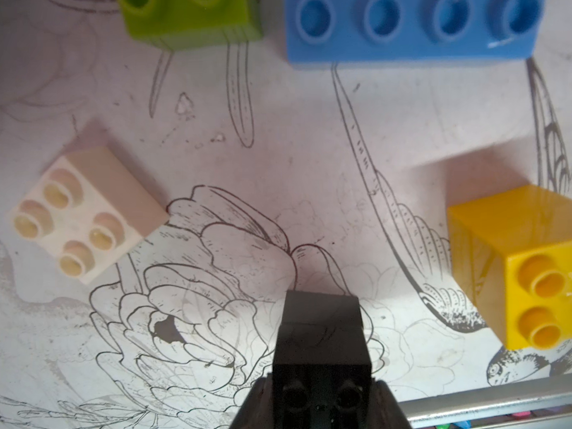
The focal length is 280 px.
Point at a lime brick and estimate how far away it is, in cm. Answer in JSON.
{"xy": [191, 15], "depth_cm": 6.8}
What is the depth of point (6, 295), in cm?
12.5
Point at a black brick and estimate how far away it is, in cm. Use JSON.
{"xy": [320, 337], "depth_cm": 9.7}
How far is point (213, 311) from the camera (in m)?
0.128
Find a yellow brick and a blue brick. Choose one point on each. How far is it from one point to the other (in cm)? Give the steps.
Yellow brick: pixel (539, 269), depth ~ 7.1 cm
Blue brick: pixel (405, 28), depth ~ 6.8 cm
Gap across the image ~ 6.6 cm
Depth gap = 7.1 - 6.8 = 0.3 cm
Total distance = sqrt(gap across the image**2 + depth gap**2) = sqrt(6.6**2 + 0.3**2) = 6.6 cm
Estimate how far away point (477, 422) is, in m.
0.159
